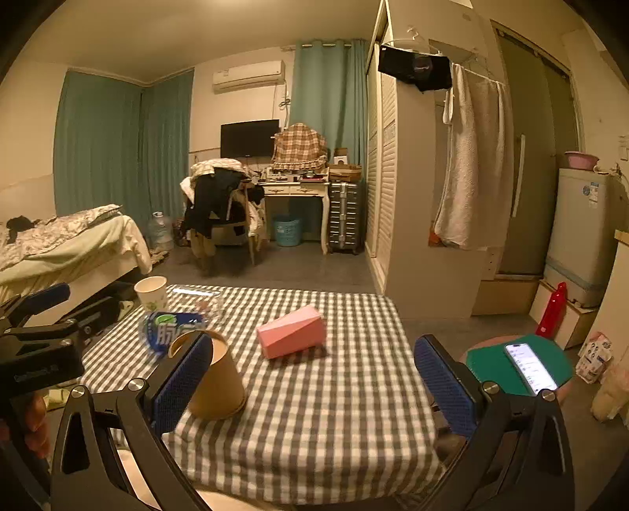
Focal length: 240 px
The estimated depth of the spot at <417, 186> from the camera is 106.9 centimeters.
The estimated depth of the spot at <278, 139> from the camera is 238.7 centimeters.
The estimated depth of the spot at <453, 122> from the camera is 90.8 centimeters.
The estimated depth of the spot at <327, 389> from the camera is 29.3 centimeters.
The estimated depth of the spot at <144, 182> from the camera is 285.1 centimeters.
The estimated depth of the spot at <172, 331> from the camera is 31.5 centimeters.
